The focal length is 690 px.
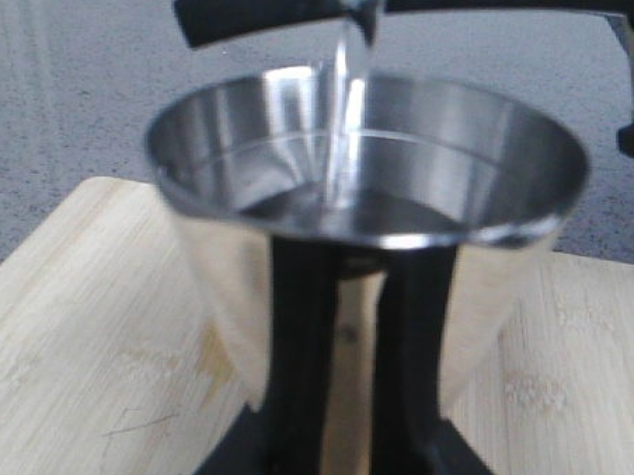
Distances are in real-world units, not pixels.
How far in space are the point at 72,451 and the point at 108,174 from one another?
183mm

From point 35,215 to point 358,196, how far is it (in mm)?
254

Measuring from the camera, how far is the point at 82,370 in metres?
0.210

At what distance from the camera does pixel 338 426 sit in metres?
0.071

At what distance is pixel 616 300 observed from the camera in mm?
261

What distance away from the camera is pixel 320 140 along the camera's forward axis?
0.281 ft

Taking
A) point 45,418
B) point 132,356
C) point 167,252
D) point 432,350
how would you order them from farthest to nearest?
point 167,252, point 132,356, point 45,418, point 432,350

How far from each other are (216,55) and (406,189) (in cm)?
42.4

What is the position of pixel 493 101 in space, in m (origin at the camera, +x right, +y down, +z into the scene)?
(0.022, -0.017, 0.084)

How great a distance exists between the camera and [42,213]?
309 mm

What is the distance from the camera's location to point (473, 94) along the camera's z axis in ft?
0.279

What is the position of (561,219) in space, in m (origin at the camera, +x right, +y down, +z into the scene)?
(0.023, -0.002, 0.065)

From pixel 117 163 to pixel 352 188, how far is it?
0.932 feet

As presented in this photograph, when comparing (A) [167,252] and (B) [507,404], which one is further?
(A) [167,252]

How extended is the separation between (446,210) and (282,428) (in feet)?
0.112

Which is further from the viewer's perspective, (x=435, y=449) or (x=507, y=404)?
(x=507, y=404)

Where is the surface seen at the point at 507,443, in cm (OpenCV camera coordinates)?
(5.5, 6.0, 19.9)

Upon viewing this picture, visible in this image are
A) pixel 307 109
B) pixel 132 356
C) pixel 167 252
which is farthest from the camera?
pixel 167 252

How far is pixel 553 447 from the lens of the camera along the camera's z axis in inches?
7.86

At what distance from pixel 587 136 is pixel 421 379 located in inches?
15.86

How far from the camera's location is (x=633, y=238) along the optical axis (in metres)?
0.333

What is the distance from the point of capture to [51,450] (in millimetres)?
186

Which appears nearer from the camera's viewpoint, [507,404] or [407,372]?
[407,372]
